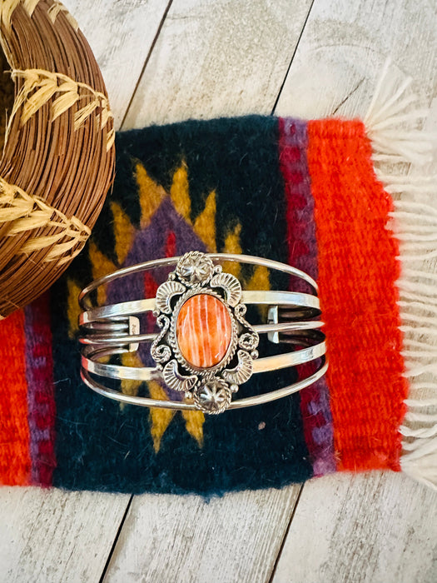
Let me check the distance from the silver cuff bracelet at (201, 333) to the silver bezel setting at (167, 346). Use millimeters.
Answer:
10
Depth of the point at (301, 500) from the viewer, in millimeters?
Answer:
236
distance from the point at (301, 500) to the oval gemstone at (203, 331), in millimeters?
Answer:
72
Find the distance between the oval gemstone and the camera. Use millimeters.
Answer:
195
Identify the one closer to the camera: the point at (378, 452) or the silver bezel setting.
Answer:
silver bezel setting
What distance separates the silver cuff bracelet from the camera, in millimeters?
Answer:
195
